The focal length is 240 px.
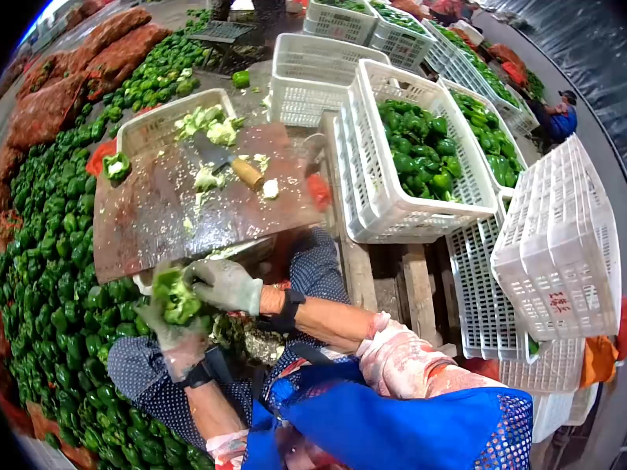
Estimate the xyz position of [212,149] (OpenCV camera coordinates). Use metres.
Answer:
(-0.237, -0.199, 0.503)

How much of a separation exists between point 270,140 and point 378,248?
20.66 inches

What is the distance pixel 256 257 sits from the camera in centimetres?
62.0

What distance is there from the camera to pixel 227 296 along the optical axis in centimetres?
31.0

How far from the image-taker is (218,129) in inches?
19.60

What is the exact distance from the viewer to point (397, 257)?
826mm

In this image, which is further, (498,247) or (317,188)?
(317,188)

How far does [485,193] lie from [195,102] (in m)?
0.879

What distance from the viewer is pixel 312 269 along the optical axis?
55.8cm

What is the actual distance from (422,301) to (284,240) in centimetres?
46.0

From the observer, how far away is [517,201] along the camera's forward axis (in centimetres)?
51.8

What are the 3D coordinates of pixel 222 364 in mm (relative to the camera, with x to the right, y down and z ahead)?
(-150, 206, 327)

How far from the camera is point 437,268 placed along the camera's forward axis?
891 mm

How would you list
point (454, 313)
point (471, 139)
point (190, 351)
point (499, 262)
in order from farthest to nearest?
1. point (454, 313)
2. point (471, 139)
3. point (499, 262)
4. point (190, 351)

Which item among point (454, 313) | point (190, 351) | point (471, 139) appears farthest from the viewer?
point (454, 313)

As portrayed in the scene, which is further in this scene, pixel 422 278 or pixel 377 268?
pixel 377 268

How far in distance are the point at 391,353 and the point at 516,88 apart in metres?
3.735

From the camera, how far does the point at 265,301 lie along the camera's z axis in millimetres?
323

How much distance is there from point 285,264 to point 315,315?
406 mm

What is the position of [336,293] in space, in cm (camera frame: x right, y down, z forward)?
(5.1, 13.2, 53.5)

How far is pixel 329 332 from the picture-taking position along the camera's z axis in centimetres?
33.1

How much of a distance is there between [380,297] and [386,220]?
408mm

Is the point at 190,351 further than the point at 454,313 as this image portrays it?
No
